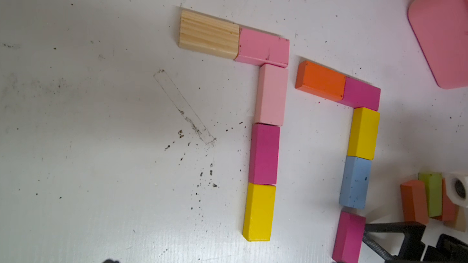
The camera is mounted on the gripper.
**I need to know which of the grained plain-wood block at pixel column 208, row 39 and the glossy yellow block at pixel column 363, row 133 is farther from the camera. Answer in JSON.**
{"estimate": "glossy yellow block"}

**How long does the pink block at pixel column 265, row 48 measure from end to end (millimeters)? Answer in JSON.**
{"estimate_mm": 58}

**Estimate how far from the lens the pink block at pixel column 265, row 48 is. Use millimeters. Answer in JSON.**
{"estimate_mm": 231}

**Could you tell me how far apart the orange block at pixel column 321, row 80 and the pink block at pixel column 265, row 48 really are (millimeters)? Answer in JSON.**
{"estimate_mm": 79}

